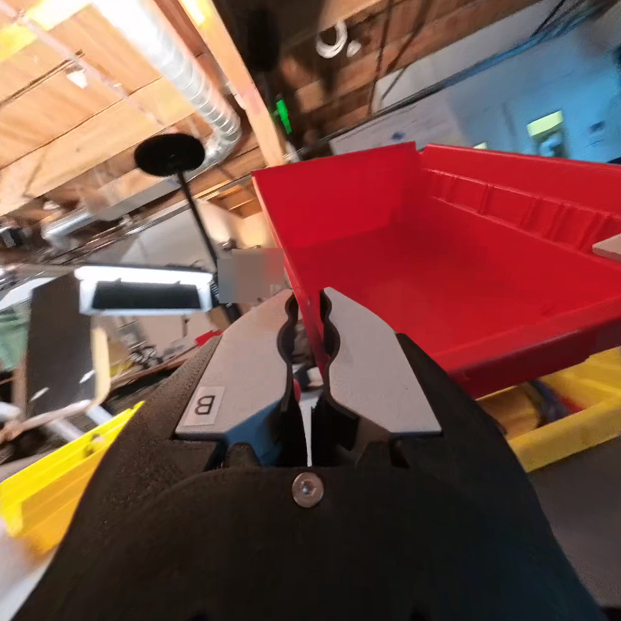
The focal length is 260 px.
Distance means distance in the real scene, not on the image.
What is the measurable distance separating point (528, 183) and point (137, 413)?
288mm

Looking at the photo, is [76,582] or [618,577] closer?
[76,582]

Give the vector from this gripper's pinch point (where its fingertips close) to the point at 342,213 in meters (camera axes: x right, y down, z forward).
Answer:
(0.042, -0.116, 0.194)

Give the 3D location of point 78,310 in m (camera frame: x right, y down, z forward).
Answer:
(-0.742, 0.001, 0.834)

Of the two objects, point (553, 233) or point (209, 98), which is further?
point (209, 98)

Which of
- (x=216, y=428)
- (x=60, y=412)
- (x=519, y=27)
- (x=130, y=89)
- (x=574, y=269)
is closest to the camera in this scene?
(x=216, y=428)

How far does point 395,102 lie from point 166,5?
11.089 feet

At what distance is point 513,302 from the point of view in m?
0.217

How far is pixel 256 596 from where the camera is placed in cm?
3.8

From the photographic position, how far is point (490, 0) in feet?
10.682

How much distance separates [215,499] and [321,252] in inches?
11.96

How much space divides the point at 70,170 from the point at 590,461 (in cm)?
450.5

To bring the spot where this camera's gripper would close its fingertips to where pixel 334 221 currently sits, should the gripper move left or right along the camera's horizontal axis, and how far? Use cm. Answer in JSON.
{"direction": "right", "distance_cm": 3.2}

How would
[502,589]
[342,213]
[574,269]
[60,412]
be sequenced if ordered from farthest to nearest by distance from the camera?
[60,412], [342,213], [574,269], [502,589]

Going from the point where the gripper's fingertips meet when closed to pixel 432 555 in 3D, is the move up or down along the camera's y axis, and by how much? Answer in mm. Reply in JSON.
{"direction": "down", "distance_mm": 49}

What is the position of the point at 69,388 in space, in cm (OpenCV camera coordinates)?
(-70.8, 22.9, 76.6)

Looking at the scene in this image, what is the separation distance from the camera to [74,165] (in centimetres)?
301.2

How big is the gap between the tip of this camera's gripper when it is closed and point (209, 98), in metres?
2.867

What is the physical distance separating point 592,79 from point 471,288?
6.313m

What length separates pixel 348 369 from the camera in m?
0.080

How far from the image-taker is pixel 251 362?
83 millimetres

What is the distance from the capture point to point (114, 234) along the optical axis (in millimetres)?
4351

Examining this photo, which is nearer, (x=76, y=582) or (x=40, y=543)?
(x=76, y=582)

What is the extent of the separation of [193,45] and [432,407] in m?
3.763

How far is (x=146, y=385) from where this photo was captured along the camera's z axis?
85.61 inches

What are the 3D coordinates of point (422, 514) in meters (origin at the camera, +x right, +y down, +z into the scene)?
(0.020, 0.036, 0.046)

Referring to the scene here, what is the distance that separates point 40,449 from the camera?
3.621 m
